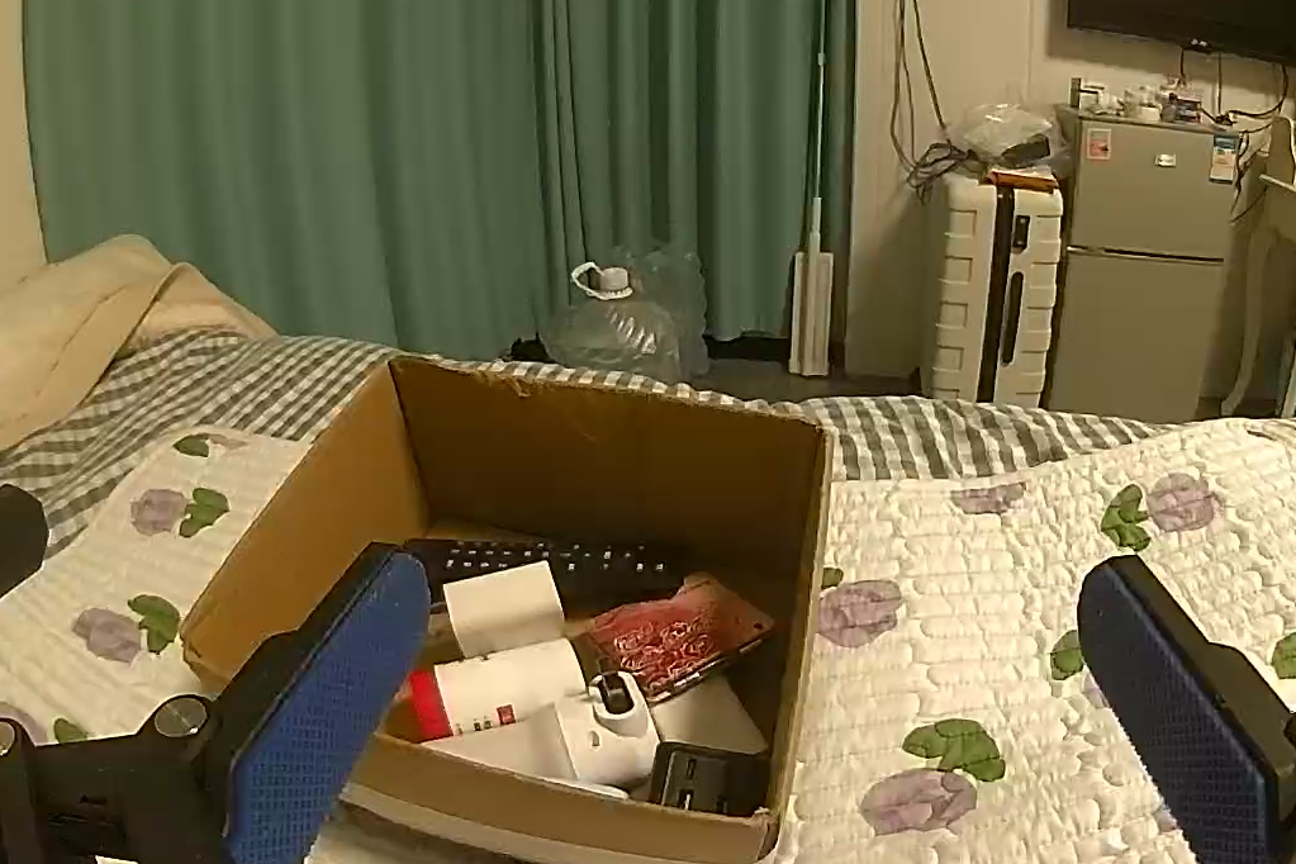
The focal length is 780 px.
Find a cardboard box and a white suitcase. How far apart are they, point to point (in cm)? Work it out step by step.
Cardboard box: pixel (430, 450), depth ≈ 38.0 cm
White suitcase: pixel (993, 245), depth ≈ 165.2 cm
Gap across the image ≈ 73.3 cm
Depth gap = 165.2 − 38.0 = 127.2 cm
Distance = √(gap across the image² + depth gap²) = √(73.3² + 127.2²) = 146.8 cm
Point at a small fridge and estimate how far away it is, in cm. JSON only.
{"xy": [1154, 186], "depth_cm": 157.0}
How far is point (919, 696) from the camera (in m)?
0.325
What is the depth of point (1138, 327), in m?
1.671
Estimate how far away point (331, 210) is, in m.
1.381
